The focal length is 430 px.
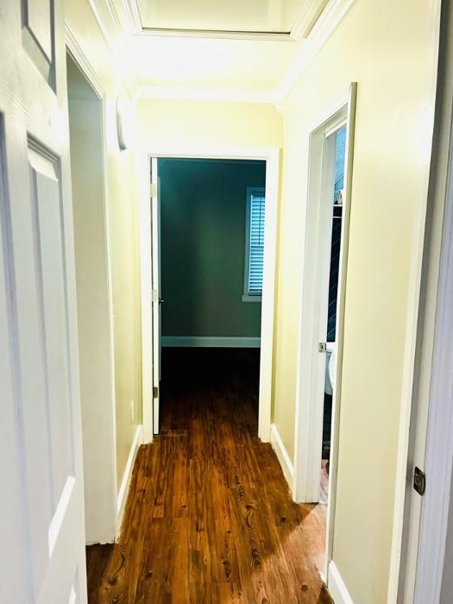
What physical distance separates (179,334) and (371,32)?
476 centimetres

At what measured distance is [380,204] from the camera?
4.69 ft

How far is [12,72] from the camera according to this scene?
0.56m

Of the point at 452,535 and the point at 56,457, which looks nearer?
the point at 56,457

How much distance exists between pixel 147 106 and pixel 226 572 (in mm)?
2720

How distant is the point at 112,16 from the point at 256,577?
248cm

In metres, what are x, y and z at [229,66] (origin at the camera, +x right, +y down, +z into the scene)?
(0.01, -1.31, 2.44)

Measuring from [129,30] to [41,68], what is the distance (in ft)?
5.22

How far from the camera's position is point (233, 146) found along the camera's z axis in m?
2.92

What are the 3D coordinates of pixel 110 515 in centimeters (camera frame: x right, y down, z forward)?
(-56, 103, 207)

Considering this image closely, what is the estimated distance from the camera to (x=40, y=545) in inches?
26.4

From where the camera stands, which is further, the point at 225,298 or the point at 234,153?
the point at 225,298

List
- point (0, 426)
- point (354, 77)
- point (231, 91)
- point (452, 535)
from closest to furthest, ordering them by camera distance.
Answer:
point (0, 426) → point (452, 535) → point (354, 77) → point (231, 91)

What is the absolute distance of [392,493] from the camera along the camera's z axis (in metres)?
1.29

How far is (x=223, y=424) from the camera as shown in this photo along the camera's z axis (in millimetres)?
3486

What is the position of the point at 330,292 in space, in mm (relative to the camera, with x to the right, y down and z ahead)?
(939, -88, 3914)

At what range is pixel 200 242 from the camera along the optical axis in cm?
571

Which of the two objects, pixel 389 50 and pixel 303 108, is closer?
pixel 389 50

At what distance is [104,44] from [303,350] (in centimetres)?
174

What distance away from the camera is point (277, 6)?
181 centimetres

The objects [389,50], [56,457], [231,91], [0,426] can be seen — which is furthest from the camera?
[231,91]

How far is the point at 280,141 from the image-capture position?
9.67ft

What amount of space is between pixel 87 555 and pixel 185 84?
2656 millimetres
